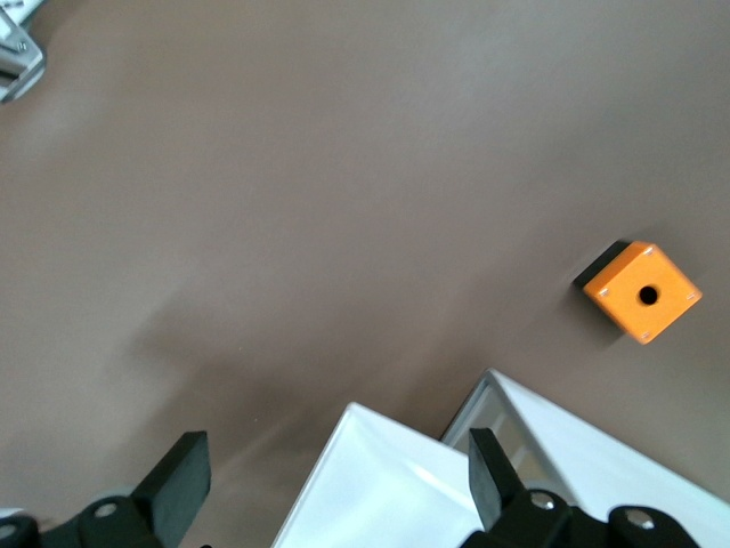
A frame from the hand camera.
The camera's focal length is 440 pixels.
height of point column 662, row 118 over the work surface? 0 mm
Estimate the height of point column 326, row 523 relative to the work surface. 227 mm
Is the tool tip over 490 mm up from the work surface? no
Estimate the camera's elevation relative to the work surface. 508 mm
